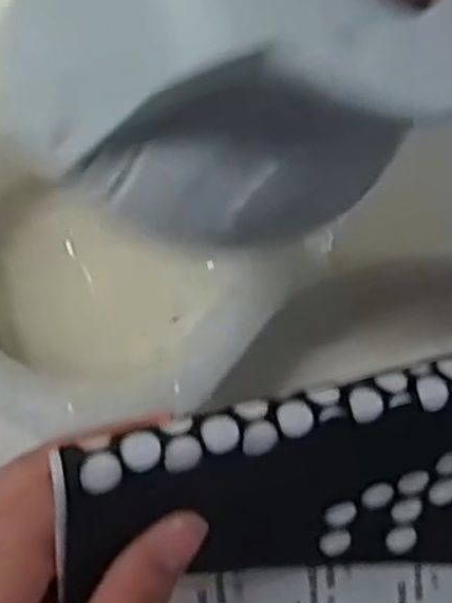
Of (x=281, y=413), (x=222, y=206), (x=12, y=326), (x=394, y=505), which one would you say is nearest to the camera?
(x=222, y=206)

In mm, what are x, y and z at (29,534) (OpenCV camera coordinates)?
(-53, 63, 232)

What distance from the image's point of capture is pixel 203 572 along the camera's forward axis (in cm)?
28.1

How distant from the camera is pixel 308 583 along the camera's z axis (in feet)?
0.947

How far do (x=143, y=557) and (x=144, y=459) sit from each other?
0.034 metres

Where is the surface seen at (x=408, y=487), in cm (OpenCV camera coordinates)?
(5.6, 5.7, 26.5)

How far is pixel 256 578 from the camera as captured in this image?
283 mm

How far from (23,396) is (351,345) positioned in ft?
0.420

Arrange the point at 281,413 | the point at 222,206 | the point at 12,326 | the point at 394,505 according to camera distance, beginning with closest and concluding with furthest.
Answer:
the point at 222,206 < the point at 281,413 < the point at 394,505 < the point at 12,326

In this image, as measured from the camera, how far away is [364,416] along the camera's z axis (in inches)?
9.47

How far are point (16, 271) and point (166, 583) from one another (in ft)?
0.454

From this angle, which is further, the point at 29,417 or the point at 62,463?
the point at 29,417

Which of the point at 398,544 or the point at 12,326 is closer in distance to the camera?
the point at 398,544

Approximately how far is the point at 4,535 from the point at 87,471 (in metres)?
0.034

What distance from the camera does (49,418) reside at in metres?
0.283

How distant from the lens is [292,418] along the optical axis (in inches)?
9.25

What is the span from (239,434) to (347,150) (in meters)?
0.081

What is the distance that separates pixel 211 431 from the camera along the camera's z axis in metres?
0.228

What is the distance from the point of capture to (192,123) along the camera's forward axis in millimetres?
187

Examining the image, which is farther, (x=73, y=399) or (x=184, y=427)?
(x=73, y=399)

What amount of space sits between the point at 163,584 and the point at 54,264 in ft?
0.459

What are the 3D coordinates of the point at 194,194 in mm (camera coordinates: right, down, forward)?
(-8, -27, 210)

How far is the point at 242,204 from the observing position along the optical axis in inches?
8.39
